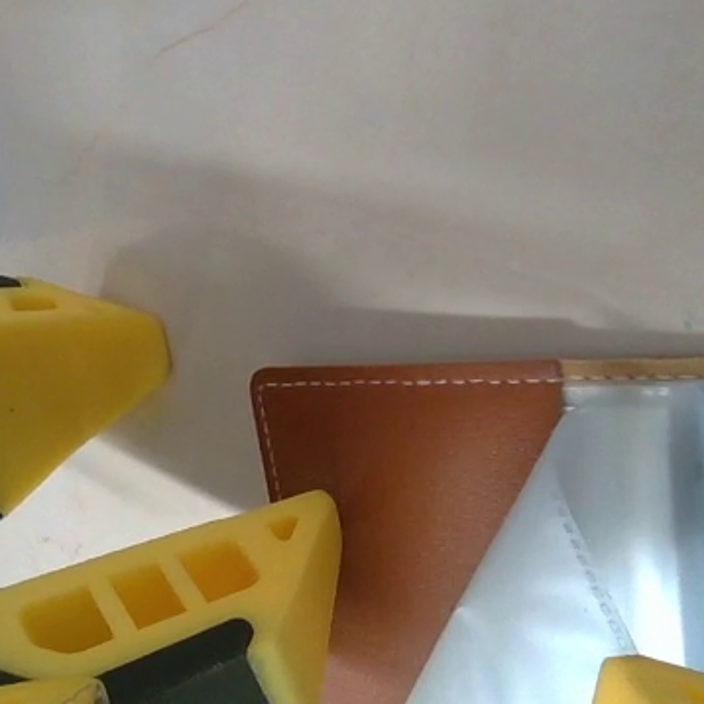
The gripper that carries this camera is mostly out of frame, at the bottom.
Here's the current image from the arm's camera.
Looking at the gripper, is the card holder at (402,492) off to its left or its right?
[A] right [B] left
A
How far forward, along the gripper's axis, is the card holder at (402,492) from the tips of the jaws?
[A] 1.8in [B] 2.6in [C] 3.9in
A
